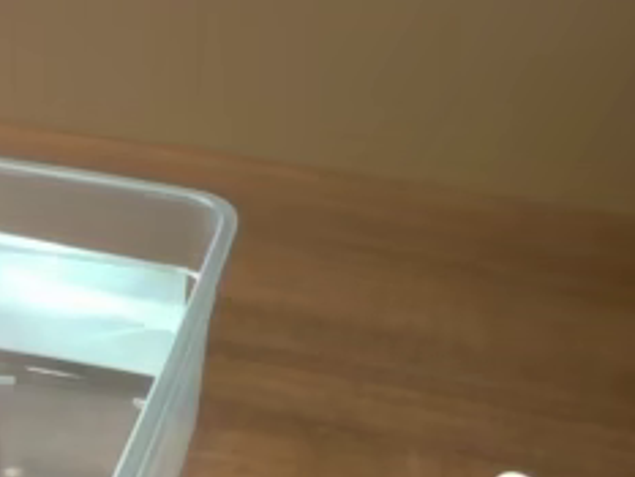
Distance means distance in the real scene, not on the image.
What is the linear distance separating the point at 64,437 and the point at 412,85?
1.164ft

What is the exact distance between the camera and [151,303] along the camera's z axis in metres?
0.363

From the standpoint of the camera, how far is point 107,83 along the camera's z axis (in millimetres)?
626

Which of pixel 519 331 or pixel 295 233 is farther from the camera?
pixel 295 233

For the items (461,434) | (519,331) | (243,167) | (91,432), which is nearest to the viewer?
(91,432)

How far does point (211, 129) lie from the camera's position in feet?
2.084

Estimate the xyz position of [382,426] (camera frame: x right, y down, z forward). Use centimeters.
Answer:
(2.9, 8.4, 38.9)

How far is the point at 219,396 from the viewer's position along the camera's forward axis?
39.1 cm

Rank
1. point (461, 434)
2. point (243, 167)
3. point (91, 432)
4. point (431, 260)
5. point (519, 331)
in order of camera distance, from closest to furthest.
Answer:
point (91, 432), point (461, 434), point (519, 331), point (431, 260), point (243, 167)

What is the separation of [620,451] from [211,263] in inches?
8.50

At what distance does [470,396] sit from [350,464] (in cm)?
8.1

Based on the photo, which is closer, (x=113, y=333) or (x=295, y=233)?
(x=113, y=333)

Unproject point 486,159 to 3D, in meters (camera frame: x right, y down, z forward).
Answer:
(0.119, -0.054, 0.629)

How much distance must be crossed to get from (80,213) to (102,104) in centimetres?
29.9

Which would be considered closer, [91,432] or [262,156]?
[91,432]

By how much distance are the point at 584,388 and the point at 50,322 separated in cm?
25.7

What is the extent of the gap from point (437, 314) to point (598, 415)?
0.102 metres

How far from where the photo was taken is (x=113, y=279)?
362mm

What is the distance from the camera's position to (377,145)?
24.83 inches

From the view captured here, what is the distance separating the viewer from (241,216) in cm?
54.9

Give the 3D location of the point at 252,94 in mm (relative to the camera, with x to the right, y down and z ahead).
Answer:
(-45, -98, 621)

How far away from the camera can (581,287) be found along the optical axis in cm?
52.6

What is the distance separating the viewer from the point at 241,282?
19.00 inches
